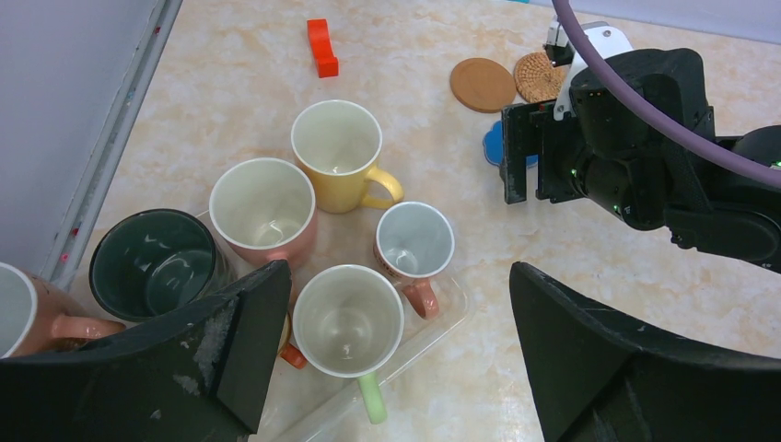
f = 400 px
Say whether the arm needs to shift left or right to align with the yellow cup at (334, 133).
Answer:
Left.
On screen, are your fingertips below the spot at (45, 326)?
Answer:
No.
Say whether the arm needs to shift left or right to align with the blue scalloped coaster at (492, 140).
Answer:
Right.
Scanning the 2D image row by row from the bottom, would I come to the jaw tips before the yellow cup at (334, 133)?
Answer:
Yes.
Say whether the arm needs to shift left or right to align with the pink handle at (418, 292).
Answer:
Right.
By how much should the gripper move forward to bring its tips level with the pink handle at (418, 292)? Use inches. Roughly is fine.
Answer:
About 4 inches.
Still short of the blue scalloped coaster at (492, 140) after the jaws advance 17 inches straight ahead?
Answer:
No.
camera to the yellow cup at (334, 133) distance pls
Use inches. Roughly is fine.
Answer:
About 16 inches.
